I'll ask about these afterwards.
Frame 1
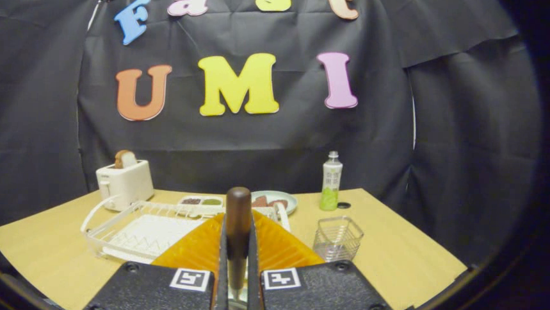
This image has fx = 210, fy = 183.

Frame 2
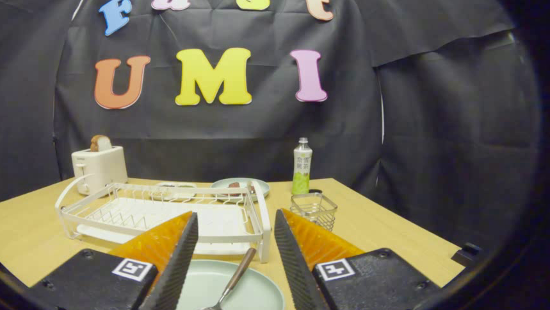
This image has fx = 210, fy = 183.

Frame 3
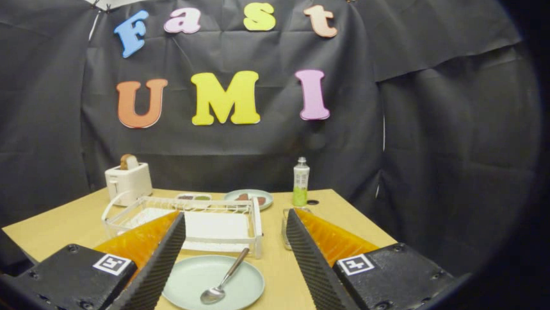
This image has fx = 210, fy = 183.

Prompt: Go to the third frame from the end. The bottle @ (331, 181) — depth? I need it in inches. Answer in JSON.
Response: {"result_in": 24.4}

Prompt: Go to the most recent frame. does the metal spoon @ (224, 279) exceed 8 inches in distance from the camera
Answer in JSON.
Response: {"result": true}

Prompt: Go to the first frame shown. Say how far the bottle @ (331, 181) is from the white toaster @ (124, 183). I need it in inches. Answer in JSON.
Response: {"result_in": 24.9}

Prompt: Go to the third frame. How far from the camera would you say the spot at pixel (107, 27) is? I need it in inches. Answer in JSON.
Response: {"result_in": 28.7}

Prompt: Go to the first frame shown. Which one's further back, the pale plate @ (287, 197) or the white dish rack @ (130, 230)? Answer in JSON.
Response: {"result": "pale plate"}

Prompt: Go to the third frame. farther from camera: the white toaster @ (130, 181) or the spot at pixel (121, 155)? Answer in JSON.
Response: {"result": "spot at pixel (121, 155)"}

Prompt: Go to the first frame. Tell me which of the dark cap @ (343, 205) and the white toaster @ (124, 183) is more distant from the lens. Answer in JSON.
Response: {"result": "dark cap"}

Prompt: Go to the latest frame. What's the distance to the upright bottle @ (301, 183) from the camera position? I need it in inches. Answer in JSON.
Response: {"result_in": 30.3}

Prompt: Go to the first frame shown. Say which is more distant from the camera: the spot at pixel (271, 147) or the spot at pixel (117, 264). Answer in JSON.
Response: {"result": "spot at pixel (271, 147)"}

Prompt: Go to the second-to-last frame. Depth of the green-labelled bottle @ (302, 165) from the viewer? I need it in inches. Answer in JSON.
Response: {"result_in": 25.7}

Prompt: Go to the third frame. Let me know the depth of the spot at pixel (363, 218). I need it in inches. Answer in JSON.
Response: {"result_in": 24.5}

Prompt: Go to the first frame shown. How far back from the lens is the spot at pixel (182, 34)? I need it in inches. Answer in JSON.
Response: {"result_in": 29.3}

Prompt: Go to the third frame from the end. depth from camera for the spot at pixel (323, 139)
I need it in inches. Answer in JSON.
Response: {"result_in": 35.5}

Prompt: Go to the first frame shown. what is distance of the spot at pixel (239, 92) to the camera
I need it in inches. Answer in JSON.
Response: {"result_in": 32.9}

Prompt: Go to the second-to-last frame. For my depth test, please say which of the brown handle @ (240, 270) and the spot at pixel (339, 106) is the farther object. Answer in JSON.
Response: {"result": "spot at pixel (339, 106)"}

